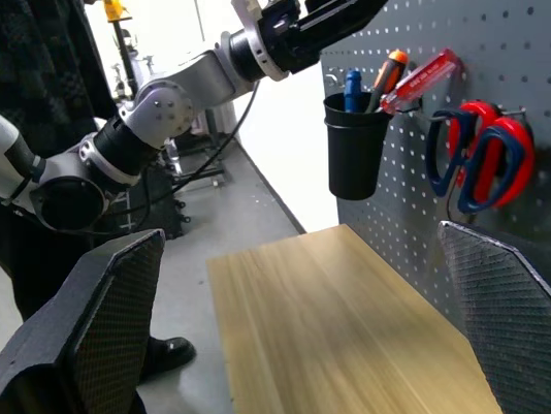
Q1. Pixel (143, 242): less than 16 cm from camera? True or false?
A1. true

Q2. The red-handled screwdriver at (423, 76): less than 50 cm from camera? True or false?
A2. true

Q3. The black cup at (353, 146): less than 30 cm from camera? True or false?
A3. false

